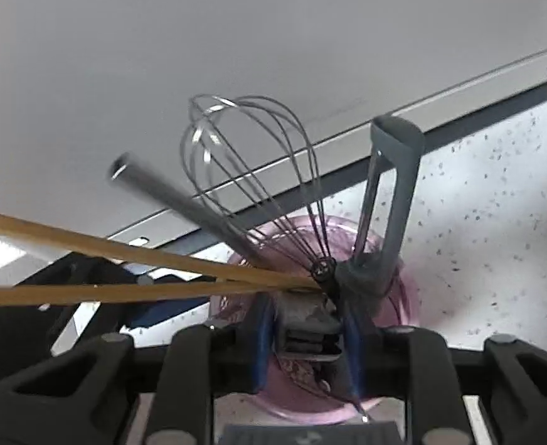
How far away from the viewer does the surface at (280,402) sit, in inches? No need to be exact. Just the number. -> 8
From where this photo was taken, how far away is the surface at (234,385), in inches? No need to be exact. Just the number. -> 4
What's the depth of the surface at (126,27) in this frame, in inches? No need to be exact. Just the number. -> 5
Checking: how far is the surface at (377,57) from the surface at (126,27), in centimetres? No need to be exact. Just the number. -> 11
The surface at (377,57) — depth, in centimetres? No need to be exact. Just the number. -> 19
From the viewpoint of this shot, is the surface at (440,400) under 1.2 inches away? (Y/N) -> N
